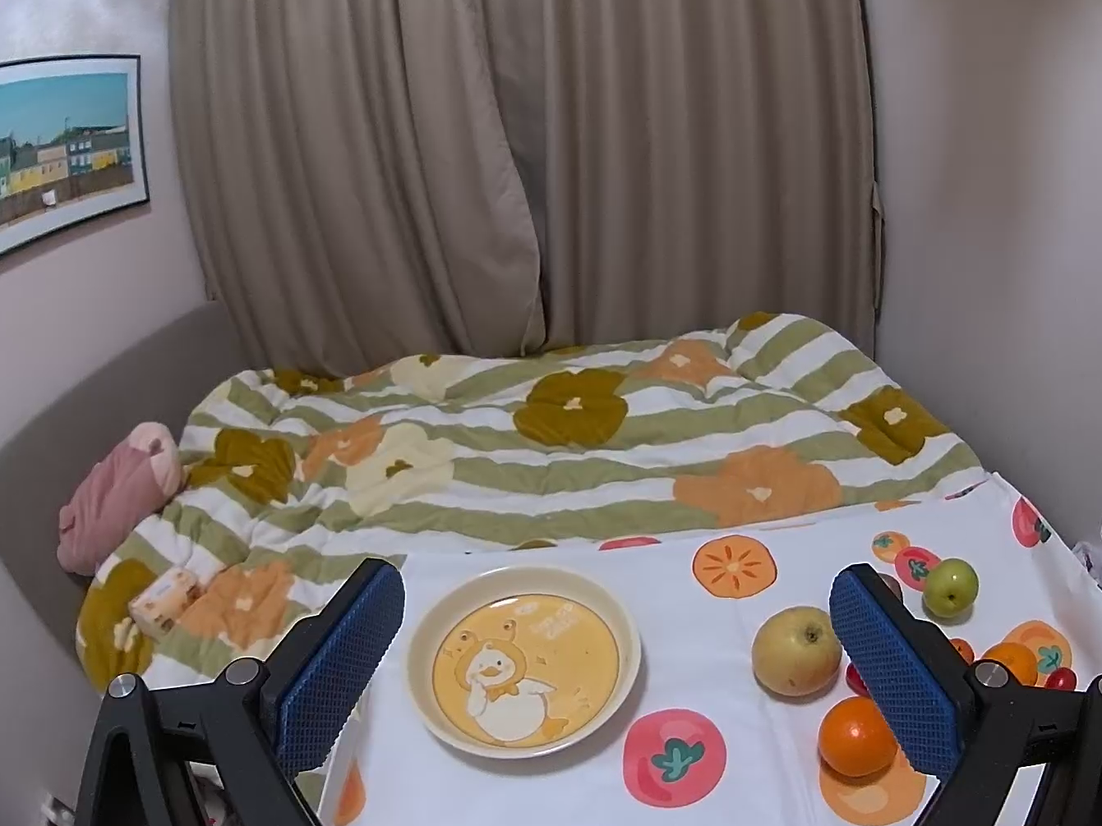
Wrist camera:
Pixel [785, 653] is 5 centimeters above the work surface.
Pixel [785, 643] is 5 centimeters above the work surface.
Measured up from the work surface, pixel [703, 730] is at 0 centimeters.
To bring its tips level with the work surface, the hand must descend 27 centimeters.
